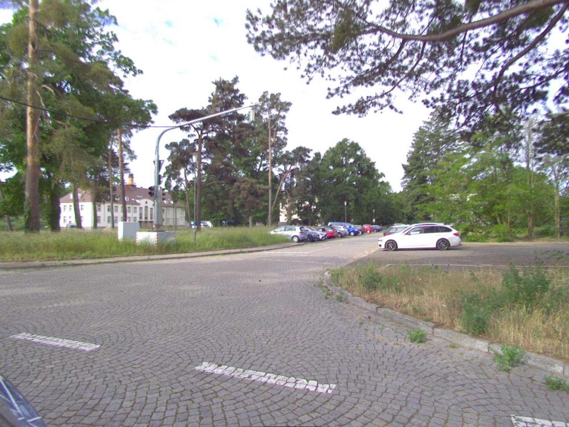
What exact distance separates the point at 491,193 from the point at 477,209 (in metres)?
1.49

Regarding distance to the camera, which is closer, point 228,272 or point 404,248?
point 228,272

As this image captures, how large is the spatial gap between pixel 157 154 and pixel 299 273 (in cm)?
1167

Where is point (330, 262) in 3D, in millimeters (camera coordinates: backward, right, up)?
(-15652, 2036, -2075)

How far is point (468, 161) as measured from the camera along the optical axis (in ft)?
86.9

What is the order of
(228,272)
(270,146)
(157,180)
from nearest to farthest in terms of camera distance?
(228,272) → (157,180) → (270,146)

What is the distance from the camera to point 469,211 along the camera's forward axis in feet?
94.4

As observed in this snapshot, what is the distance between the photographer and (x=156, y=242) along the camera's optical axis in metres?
18.1

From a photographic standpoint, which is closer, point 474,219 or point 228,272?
point 228,272

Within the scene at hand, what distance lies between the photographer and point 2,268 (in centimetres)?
1334

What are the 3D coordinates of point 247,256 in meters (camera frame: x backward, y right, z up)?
(-19.10, -1.99, -2.24)

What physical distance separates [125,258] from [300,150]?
65689 mm

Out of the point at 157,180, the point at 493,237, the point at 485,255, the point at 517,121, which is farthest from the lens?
the point at 493,237

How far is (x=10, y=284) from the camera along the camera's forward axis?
31.1ft

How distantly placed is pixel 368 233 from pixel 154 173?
5683 centimetres

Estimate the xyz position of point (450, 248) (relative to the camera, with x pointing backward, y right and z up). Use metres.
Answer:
(-19.77, 9.23, -1.89)

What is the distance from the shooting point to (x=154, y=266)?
13874 mm

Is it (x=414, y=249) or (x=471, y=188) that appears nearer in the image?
(x=414, y=249)

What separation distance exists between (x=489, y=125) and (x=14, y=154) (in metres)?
25.4

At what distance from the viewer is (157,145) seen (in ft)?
62.7

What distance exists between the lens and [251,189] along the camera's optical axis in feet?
108

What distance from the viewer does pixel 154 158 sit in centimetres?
1906

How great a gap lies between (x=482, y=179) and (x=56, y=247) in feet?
89.4
